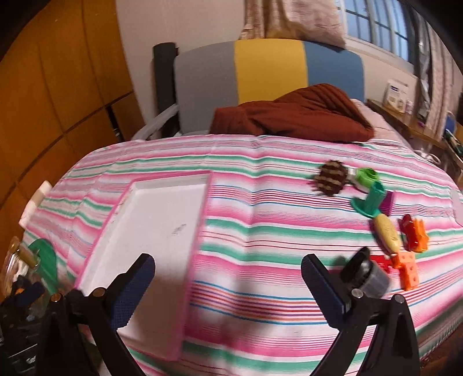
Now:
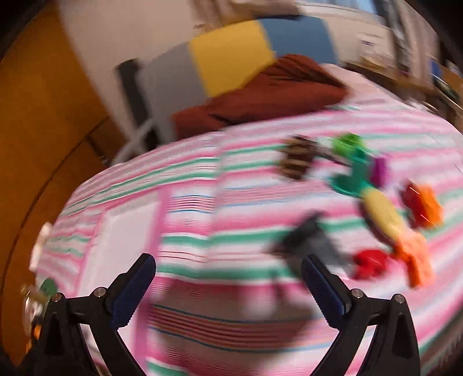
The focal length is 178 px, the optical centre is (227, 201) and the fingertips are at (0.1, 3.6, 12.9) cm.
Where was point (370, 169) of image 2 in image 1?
[381, 199]
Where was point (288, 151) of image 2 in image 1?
[325, 170]
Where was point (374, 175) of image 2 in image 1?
[382, 204]
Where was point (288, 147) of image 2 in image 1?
[324, 167]
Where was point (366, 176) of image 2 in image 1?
[378, 204]
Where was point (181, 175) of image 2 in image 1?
[224, 167]
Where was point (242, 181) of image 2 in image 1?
[282, 185]
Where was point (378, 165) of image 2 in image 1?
[387, 197]
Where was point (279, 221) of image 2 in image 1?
[314, 223]
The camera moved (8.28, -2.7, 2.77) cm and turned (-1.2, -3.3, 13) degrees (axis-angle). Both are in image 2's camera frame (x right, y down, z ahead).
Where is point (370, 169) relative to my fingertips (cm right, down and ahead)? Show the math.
Same point in image 1: (381, 199)
Lens distortion: too large to triangulate
Estimated depth ≈ 18.6 cm
Right of the camera ≈ 20.0 cm
Down from the camera ≈ -4.6 cm
Offset = (right, down, depth) - fingertips = (20.0, -4.6, 18.6) - (0.1, 3.6, 12.9) = (19.9, -8.2, 5.7) cm
Between the fingers? no
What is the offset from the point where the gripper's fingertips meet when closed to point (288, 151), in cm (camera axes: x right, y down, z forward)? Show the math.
Same point in image 1: (325, 170)
Lens distortion: too large to triangulate
Estimated depth ≈ 22.4 cm
Right of the camera ≈ 8.3 cm
Down from the camera ≈ -6.9 cm
Offset = (right, down, depth) - fingertips = (8.3, -6.9, 22.4) - (0.1, 3.6, 12.9) = (8.2, -10.5, 9.5) cm
Between the fingers? no
